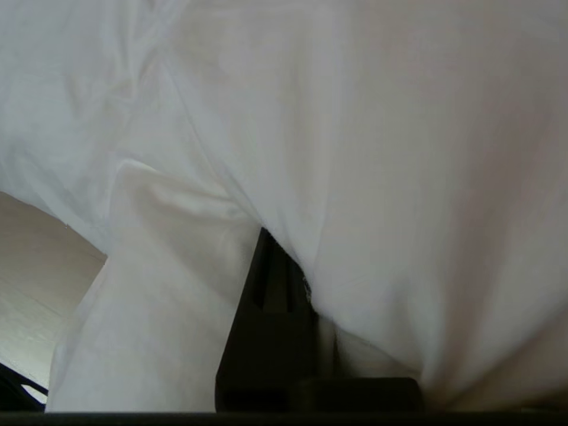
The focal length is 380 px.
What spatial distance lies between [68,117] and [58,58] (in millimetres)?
82

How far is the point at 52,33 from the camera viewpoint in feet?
1.647

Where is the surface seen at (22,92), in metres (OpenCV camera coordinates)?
(-0.339, -0.156, 0.503)

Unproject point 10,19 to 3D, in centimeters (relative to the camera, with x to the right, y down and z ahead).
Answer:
(-38.0, -26.9, 54.1)

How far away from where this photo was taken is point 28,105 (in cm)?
49.8

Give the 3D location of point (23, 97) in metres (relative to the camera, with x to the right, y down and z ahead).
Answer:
(-0.336, -0.149, 0.501)

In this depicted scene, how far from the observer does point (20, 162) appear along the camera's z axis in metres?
0.539

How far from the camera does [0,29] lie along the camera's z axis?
55.0 centimetres

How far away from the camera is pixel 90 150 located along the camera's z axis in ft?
1.555

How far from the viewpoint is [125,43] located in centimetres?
46.6

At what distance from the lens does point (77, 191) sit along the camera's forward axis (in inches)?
20.11

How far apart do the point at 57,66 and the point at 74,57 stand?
1.01 inches

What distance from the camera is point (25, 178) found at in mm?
558

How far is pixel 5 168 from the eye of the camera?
57.2 cm
